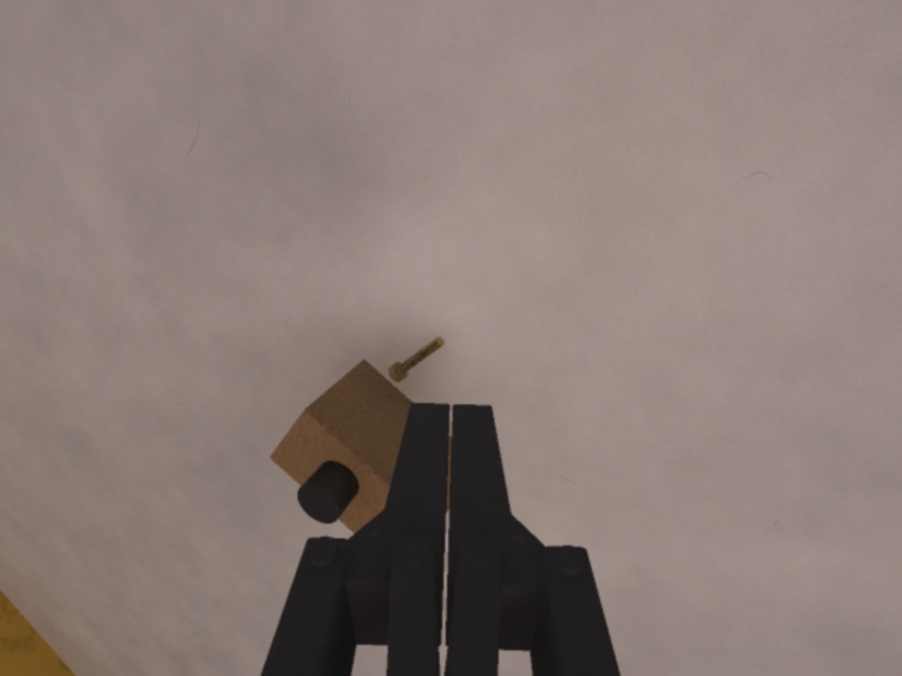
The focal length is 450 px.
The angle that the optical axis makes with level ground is 58 deg.
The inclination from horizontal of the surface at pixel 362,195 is 0 deg.
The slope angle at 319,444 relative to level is 0 deg.
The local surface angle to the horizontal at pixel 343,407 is 90 deg.
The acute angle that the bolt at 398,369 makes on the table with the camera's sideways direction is 42 deg.
